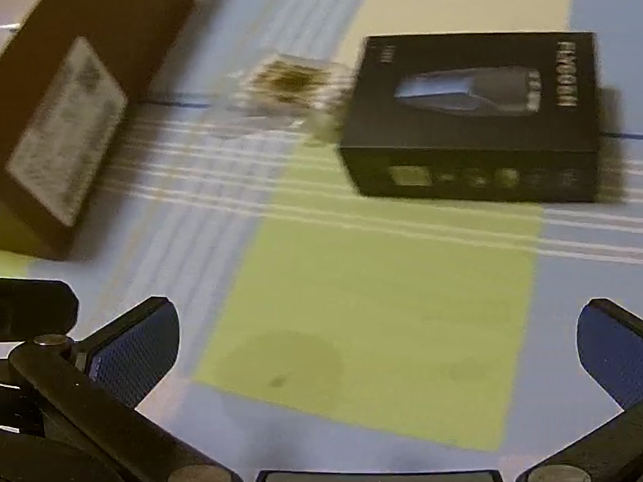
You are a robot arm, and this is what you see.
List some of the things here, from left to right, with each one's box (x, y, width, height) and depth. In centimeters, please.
1. clear plastic packet: [213, 52, 140, 90]; 35.1 cm
2. black box: [340, 32, 260, 170]; 28.2 cm

